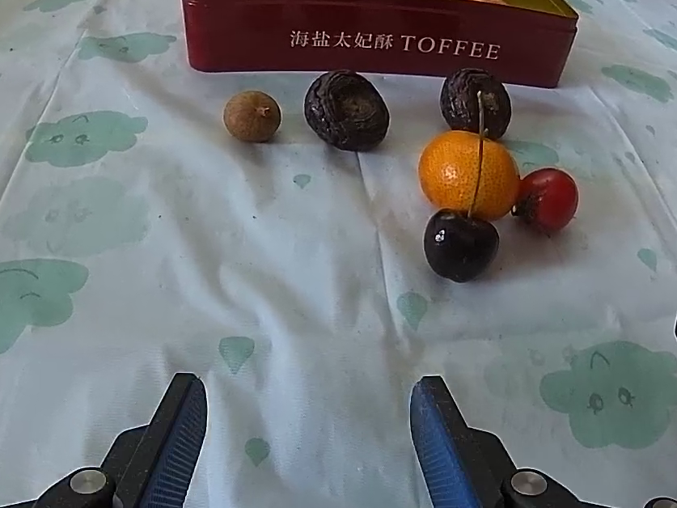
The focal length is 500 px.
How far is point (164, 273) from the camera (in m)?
0.178
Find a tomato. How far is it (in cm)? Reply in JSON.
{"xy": [547, 192], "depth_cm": 18.5}
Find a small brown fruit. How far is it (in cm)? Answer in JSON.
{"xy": [251, 116], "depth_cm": 21.1}
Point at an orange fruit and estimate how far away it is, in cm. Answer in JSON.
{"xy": [449, 159], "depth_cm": 18.1}
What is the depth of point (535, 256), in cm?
19.2
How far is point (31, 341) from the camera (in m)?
0.157
